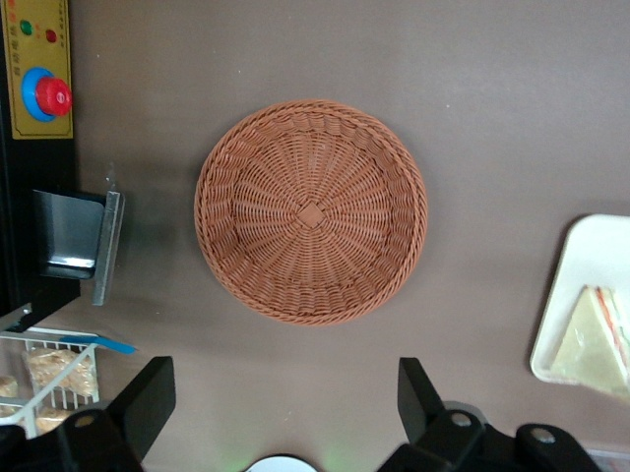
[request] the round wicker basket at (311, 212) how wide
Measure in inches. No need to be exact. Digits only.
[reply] 11
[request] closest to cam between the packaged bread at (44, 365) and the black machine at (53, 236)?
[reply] black machine
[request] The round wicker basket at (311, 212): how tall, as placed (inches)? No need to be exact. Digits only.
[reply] 2
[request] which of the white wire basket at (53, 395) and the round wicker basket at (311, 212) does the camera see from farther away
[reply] white wire basket
